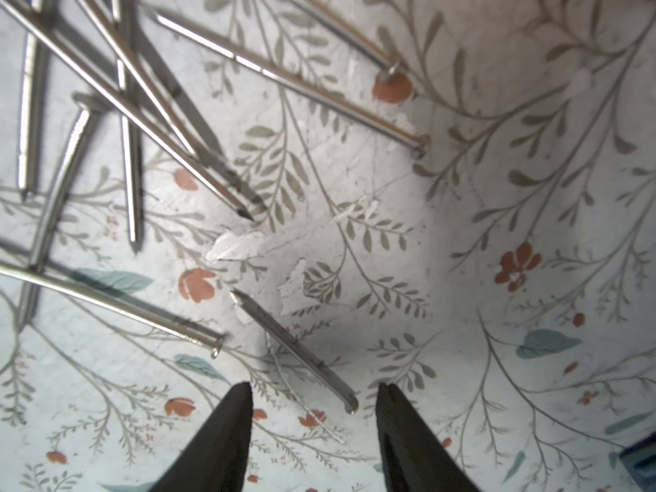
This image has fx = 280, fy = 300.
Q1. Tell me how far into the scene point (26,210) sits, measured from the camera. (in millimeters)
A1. Approx. 73 millimeters

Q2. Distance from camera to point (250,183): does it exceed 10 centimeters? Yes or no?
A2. No

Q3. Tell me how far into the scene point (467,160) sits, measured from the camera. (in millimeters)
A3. Approx. 90 millimeters

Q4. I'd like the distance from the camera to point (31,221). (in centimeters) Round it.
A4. Approx. 7 centimeters

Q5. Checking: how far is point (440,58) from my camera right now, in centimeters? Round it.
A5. Approx. 8 centimeters

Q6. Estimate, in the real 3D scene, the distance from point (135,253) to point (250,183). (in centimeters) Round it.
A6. Approx. 4 centimeters

